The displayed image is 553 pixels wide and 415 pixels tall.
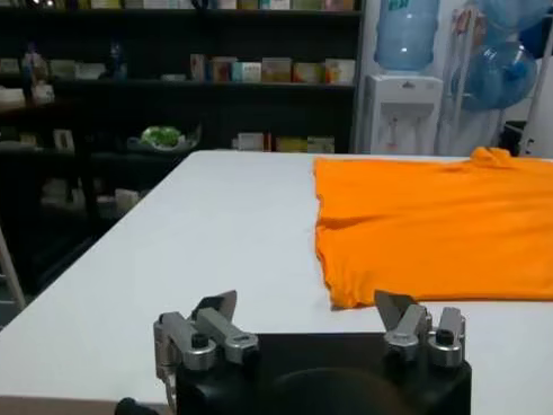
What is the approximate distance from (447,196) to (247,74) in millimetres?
1582

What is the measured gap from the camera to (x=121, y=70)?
1855 millimetres

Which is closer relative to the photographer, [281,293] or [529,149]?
[281,293]

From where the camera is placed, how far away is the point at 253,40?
1952 mm

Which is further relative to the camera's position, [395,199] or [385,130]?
[385,130]

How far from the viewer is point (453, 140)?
2023mm

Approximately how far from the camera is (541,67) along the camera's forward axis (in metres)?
1.539

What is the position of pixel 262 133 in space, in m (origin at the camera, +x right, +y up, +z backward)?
(-0.071, 0.398, -2.013)

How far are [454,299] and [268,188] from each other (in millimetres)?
330

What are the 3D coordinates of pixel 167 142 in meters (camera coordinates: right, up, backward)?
(-0.557, 0.330, -1.921)

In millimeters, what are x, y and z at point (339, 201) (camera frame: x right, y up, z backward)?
(90, 9, -522)

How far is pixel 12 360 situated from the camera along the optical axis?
10.55 inches

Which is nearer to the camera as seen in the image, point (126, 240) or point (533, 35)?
point (126, 240)

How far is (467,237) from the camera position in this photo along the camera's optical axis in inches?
16.62

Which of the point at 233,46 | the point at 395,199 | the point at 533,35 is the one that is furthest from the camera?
the point at 233,46

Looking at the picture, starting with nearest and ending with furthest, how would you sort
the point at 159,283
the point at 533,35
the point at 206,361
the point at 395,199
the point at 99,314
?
the point at 206,361 < the point at 99,314 < the point at 159,283 < the point at 395,199 < the point at 533,35

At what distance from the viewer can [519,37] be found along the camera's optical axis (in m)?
1.588

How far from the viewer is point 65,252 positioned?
194.6 centimetres

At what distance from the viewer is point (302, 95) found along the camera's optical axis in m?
1.998

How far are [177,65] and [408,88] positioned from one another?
4.019 feet

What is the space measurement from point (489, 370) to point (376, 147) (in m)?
1.563

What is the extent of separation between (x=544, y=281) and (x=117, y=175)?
2.237m

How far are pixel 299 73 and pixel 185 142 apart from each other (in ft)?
2.223
